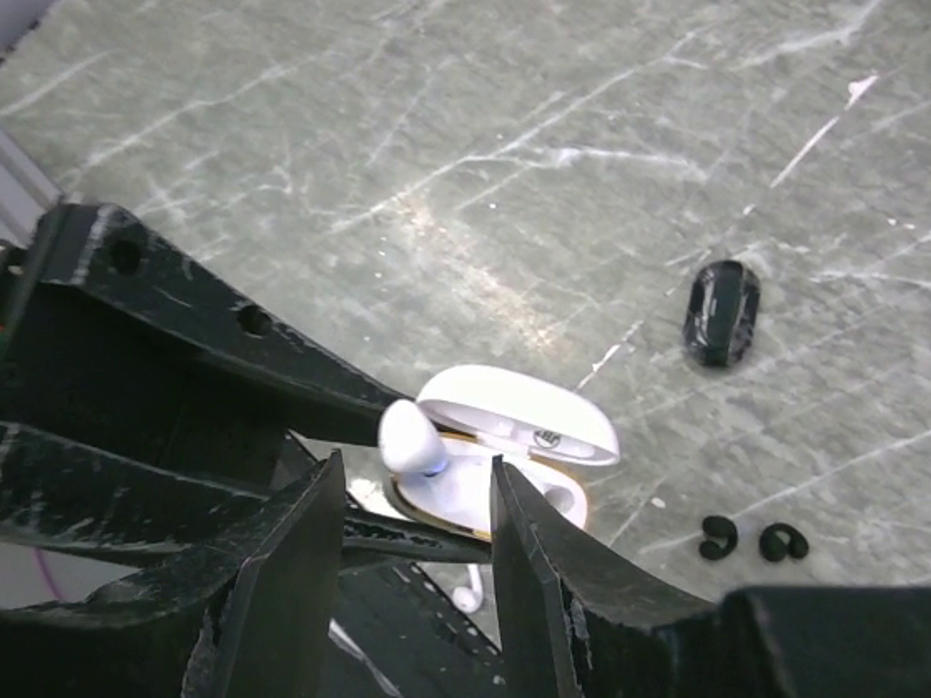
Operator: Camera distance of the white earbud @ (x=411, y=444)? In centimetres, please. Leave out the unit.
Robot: 15.0
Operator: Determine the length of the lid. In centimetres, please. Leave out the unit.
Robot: 4.9
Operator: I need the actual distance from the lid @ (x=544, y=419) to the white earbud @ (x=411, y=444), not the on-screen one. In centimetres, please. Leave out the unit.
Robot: 3.2
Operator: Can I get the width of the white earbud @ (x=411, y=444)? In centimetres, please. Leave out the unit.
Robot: 1.4
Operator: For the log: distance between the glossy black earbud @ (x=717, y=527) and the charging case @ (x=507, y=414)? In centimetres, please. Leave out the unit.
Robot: 28.8
